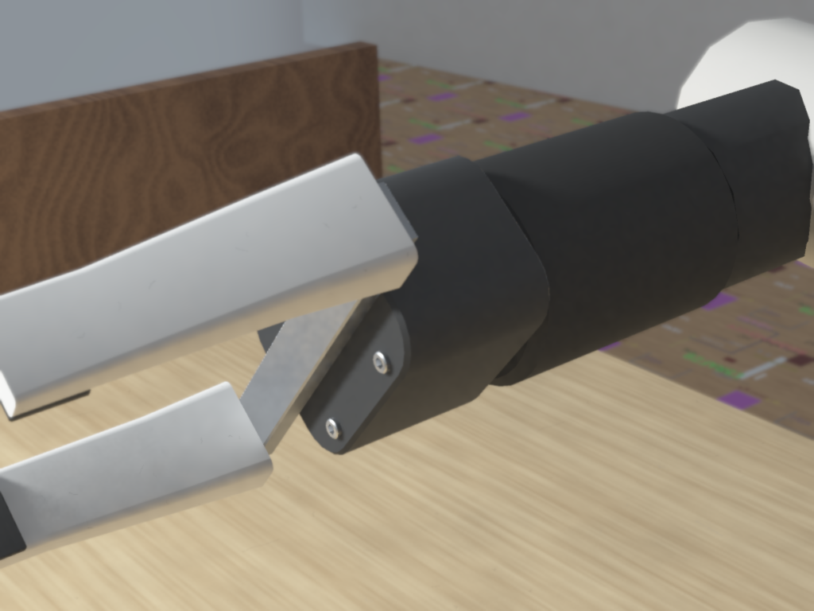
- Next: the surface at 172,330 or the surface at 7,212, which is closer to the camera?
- The surface at 172,330.
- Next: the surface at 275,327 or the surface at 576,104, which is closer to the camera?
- The surface at 275,327.
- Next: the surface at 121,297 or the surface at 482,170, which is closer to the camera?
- The surface at 121,297.
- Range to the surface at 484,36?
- 463.4 centimeters.
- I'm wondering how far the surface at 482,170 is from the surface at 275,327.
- 6.4 centimeters.
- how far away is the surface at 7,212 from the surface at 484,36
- 381.6 centimeters.
